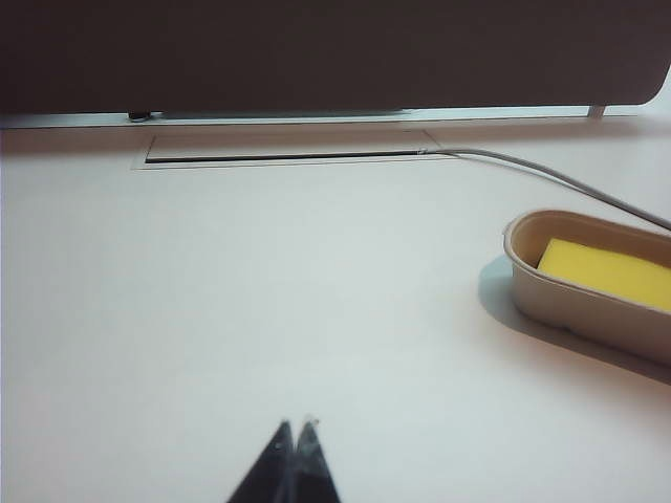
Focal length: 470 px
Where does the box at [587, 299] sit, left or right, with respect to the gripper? right
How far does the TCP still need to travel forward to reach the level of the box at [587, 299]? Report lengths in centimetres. 18.4 centimetres
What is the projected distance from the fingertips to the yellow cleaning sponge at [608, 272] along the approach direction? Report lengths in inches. 8.9 inches
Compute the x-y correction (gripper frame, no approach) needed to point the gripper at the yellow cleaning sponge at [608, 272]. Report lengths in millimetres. right by 194 millimetres; down by 98 millimetres
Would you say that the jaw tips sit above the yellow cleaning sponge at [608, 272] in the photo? no
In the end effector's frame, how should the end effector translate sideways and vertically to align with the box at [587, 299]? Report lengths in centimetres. right by 15.9 centimetres; down by 9.0 centimetres
